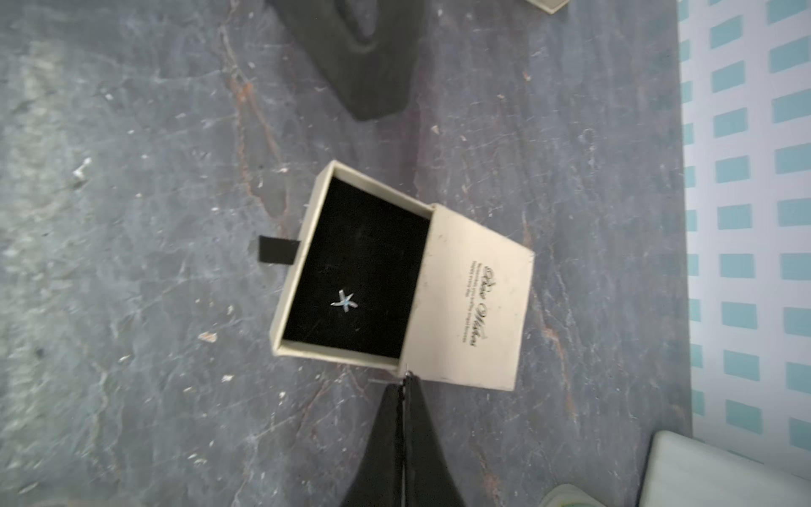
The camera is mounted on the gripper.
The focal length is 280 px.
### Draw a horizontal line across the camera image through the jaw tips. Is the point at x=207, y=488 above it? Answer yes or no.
No.

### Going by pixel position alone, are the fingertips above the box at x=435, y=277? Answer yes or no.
No.

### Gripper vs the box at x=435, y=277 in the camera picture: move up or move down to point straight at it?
Per the wrist feed, pointing the jaws at the box at x=435, y=277 needs a move up.

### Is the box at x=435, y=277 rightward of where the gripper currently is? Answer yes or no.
Yes

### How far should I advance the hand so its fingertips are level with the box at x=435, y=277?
Counting only the direction the gripper points, the box at x=435, y=277 is ahead of the jaw tips by 0.06 metres.

